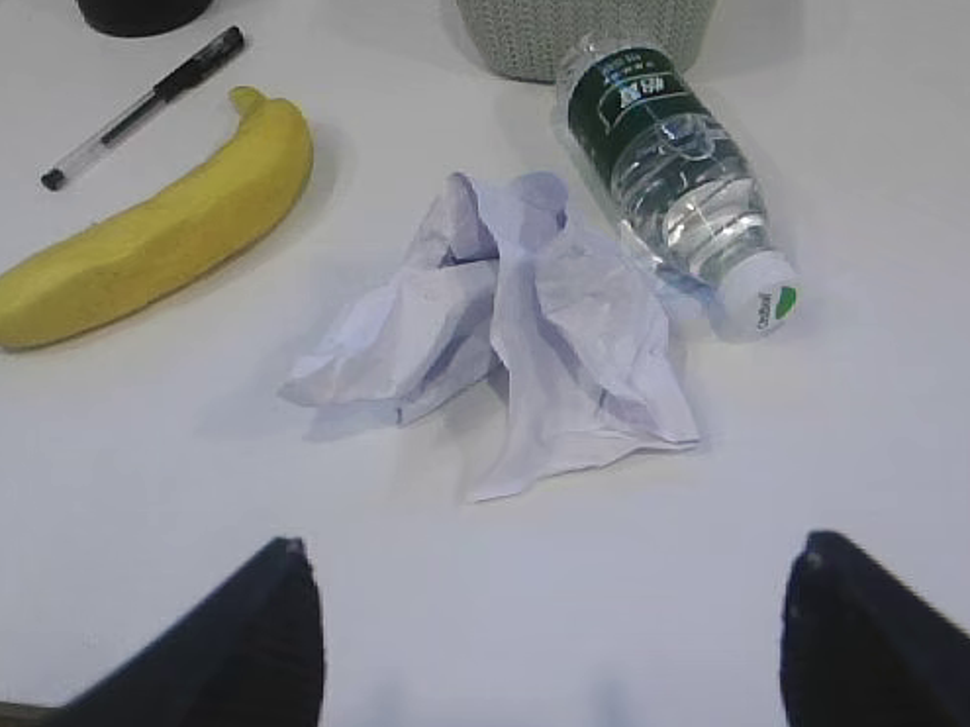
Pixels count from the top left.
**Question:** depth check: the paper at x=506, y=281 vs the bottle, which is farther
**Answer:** The bottle.

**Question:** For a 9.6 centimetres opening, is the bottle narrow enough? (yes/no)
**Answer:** Yes.

